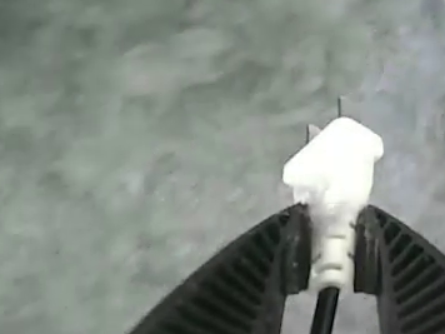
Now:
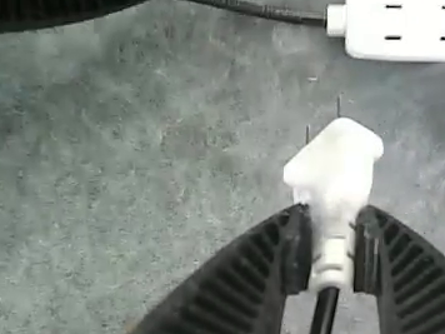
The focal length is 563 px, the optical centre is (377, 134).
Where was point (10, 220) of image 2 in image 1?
out of view
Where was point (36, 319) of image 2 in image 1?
out of view
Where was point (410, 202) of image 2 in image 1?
hidden
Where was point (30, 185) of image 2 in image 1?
out of view
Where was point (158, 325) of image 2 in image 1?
on the gripper
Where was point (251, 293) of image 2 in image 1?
on the gripper
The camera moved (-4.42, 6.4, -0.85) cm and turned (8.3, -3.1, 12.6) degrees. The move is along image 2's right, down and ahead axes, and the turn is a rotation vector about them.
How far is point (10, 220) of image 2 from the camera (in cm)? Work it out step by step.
Same point in image 1: out of view, so can't triangulate
Estimated depth: about 22.3 cm
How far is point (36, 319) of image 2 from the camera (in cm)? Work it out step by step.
Same point in image 1: out of view, so can't triangulate
Estimated depth: about 22.8 cm
